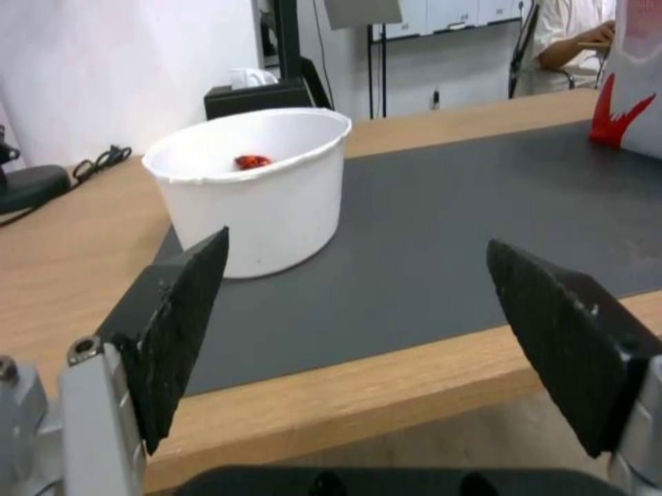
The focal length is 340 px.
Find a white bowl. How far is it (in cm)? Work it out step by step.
Position in the image: (279, 209)
Opposite edges: (168, 211), (342, 175)
Size in the image = √((342 - 168)² + (211 - 175)²) = 178 px
Real size ≈ 17.5 cm
Depth = focal length · real size / size in the image = 340 · 17.5 / 178 = 33.4 cm
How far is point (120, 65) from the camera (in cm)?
70.6
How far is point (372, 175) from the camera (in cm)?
53.4
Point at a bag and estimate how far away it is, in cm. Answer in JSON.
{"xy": [628, 109], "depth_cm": 48.9}
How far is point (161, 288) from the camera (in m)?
0.09
